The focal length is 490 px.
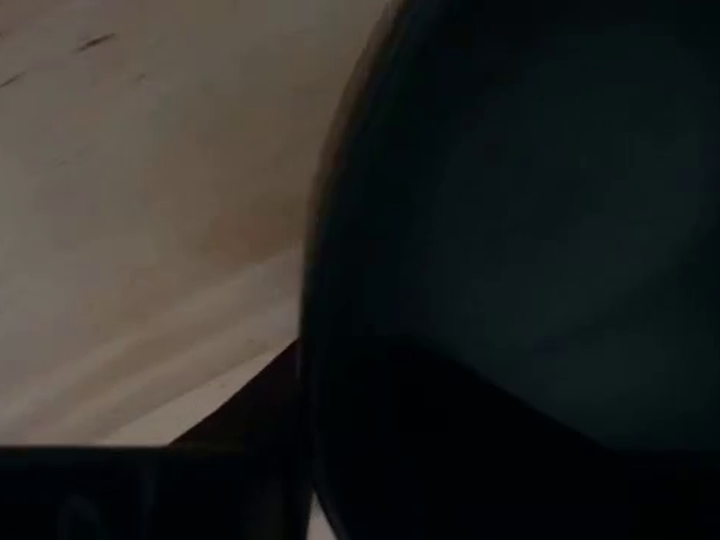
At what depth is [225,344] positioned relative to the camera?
0.133 m

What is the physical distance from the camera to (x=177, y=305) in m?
0.125

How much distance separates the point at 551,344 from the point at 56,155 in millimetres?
129

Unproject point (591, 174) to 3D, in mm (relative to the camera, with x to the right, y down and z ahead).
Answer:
(55, -23, 120)

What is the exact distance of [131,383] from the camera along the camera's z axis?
0.427 ft

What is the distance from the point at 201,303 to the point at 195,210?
0.084 ft

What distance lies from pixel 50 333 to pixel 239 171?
0.213 feet

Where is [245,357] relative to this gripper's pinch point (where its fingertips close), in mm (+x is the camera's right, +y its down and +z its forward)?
(-34, 5, 27)

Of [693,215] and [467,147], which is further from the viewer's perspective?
[693,215]

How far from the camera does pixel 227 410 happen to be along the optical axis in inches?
2.65

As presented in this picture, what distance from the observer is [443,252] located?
11.5cm

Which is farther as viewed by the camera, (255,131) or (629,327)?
(629,327)

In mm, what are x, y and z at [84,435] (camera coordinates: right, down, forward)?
(-79, 48, 133)

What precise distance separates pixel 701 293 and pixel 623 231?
1.24 inches

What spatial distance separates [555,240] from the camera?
12.3 centimetres

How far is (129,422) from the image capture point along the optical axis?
135 mm

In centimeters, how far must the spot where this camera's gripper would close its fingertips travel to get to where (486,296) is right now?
3.4

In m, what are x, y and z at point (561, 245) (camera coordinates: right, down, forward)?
(0.049, -0.006, 0.124)

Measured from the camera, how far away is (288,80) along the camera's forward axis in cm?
11.1

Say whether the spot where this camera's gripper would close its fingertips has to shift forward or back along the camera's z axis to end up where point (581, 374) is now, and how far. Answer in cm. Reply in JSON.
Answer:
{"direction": "forward", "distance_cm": 2.4}

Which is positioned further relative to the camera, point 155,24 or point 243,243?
point 243,243

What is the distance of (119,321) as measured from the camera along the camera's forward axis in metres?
0.123

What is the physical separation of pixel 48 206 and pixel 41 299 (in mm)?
25

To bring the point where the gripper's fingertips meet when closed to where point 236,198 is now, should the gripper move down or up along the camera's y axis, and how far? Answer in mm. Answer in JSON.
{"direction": "up", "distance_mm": 38}

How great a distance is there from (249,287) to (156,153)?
0.134 ft
